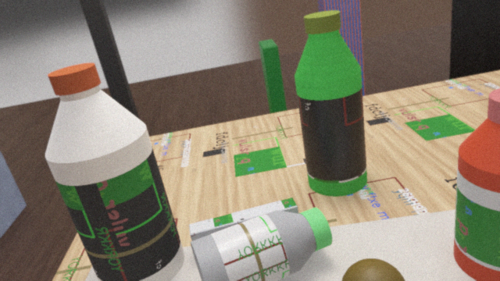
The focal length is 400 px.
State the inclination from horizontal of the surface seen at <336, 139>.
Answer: 90 degrees
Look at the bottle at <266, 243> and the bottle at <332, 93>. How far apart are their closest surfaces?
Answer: 0.064 m
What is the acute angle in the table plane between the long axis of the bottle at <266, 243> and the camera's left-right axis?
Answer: 21 degrees
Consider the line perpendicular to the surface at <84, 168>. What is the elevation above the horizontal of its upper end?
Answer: 0 degrees
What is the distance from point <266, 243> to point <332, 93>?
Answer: 0.139 m
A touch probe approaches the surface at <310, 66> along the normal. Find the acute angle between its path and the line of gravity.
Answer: 63 degrees
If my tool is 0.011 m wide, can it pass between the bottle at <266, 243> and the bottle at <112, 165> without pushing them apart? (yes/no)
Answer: yes
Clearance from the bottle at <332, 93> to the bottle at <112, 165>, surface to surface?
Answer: 0.136 m
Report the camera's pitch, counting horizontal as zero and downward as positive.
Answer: 24 degrees
